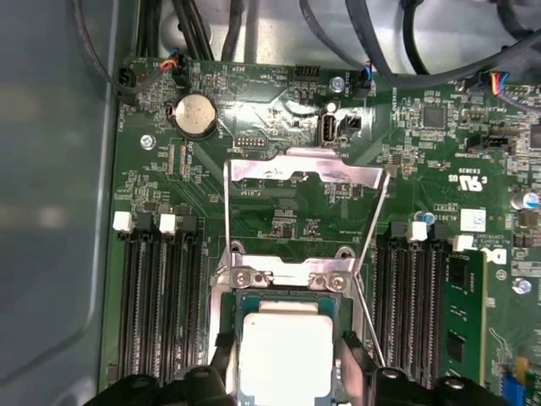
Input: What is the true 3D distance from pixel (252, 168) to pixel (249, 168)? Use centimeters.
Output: 0.1 cm
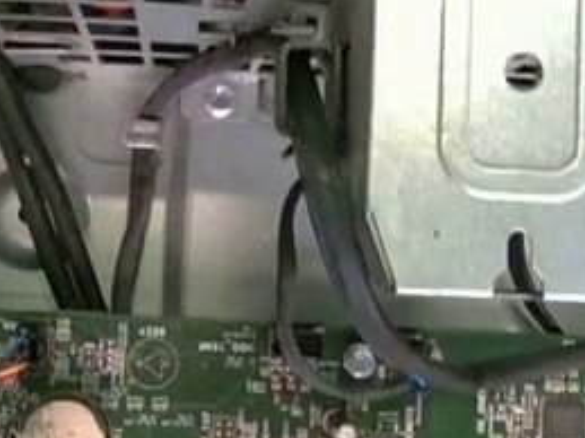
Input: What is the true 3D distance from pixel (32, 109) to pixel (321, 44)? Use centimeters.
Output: 10.1 cm
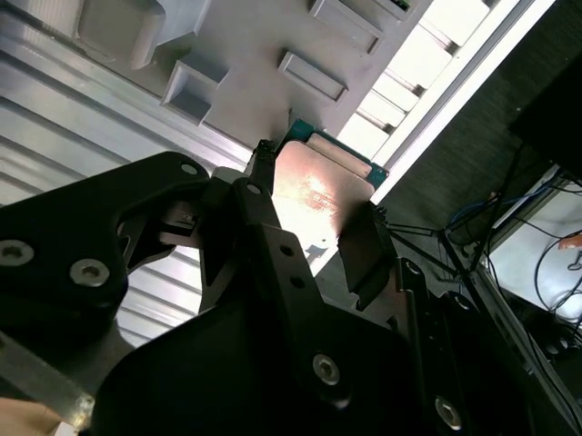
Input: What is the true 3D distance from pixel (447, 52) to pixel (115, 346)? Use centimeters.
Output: 31.7 cm
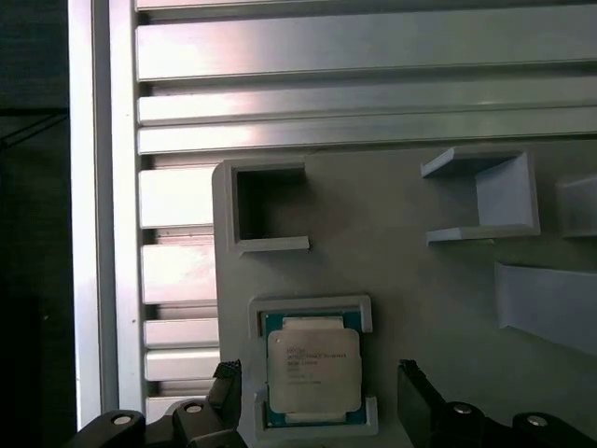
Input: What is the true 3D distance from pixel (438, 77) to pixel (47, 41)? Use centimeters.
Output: 130.1 cm
